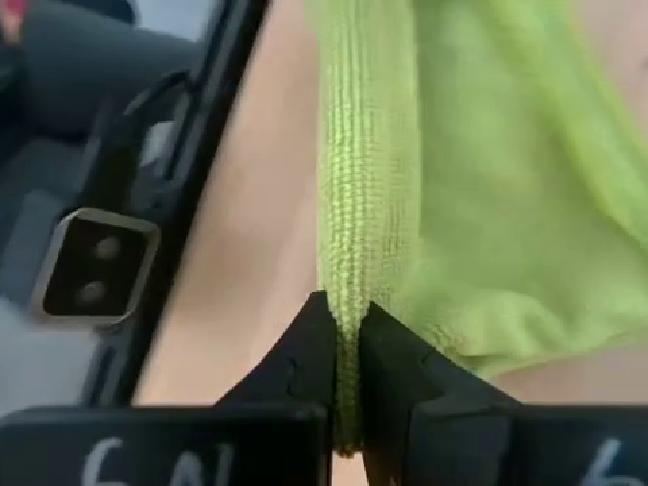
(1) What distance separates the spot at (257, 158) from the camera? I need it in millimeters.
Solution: Approx. 183 millimeters.
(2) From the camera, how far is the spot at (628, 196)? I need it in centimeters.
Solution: Approx. 13.3 centimeters.
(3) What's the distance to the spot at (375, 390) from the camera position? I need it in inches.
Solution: Approx. 3.0 inches.
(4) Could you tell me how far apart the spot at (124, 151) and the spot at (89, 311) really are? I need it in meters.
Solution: Approx. 0.064 meters.
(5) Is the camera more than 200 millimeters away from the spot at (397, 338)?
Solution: No.
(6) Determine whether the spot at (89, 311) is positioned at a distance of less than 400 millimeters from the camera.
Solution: Yes.
